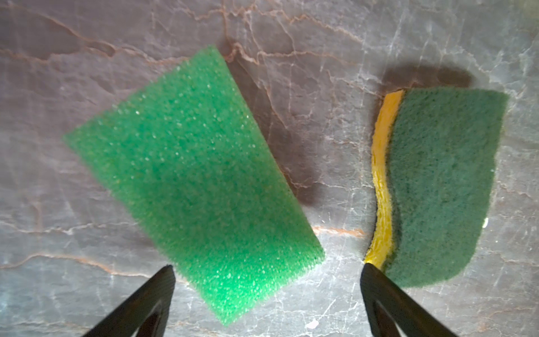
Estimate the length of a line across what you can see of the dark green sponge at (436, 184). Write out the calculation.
Physical span ≈ 11.3 cm
Edges: (419, 286), (454, 87)
Span in pixels = sqrt((454 - 419)^2 + (286 - 87)^2) = 202 px
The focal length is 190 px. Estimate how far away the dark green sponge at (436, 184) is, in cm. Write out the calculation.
Distance = focal length * physical span / span in pixels = 190 * 11.3 / 202 = 10.6 cm
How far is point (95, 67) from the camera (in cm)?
8.5
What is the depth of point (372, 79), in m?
0.110
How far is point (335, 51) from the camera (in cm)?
10.3
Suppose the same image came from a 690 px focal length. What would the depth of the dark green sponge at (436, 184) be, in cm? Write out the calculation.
Distance = focal length * physical span / span in pixels = 690 * 11.3 / 202 = 38.6 cm
